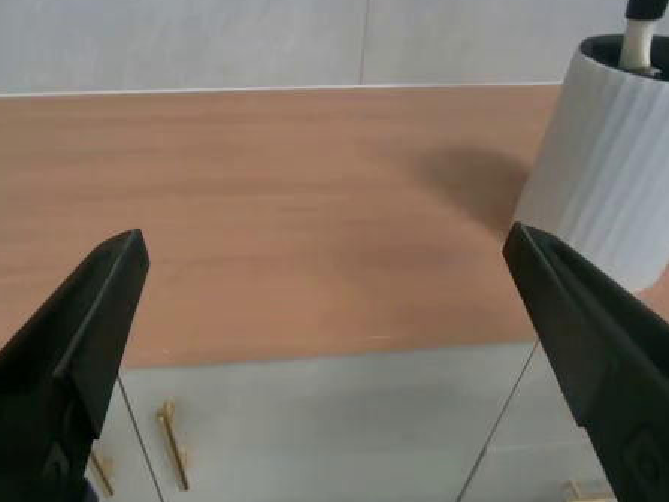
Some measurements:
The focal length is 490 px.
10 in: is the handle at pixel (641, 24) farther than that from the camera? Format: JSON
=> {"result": true}
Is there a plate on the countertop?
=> No, there is no plate on the countertop.
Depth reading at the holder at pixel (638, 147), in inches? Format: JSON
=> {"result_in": 16.2}
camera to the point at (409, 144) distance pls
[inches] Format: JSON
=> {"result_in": 28.5}
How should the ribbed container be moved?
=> Grip it gently around its sides and keep it upright so that what is inside doesn't fall out.
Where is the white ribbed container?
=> It is on the wooden countertop, at the right.
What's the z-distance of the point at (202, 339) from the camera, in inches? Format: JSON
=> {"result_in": 15.7}
